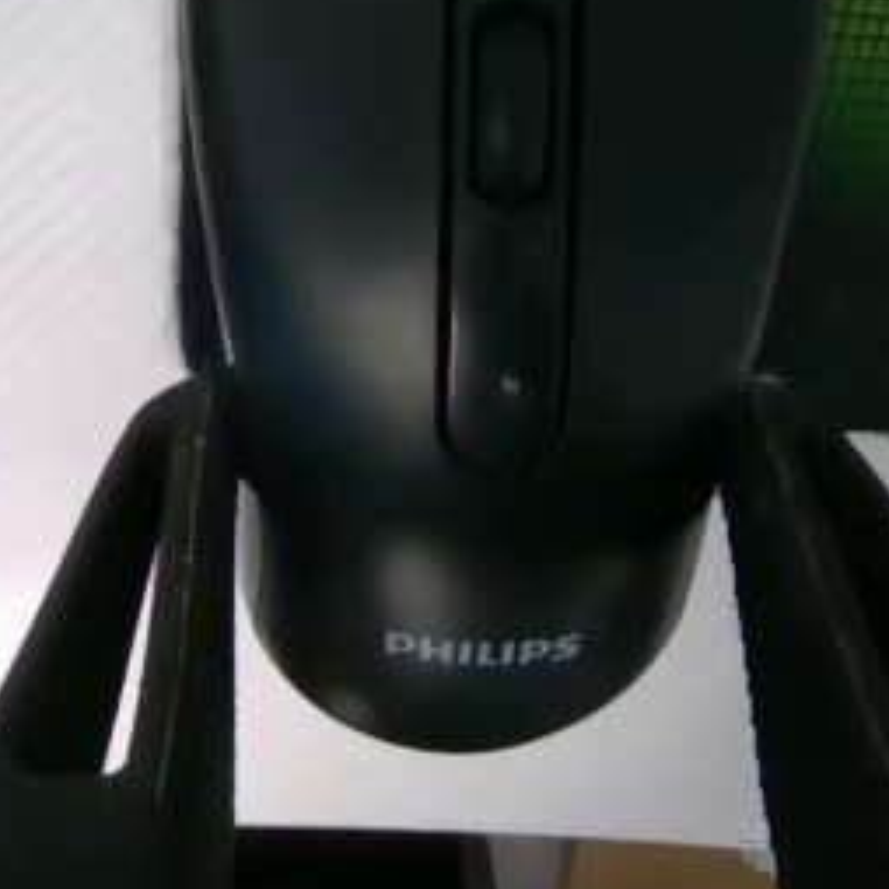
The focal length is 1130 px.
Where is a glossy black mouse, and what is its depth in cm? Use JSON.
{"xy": [474, 187], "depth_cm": 9.7}
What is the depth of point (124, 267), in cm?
21.2
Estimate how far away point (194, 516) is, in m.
0.100
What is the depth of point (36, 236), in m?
0.208
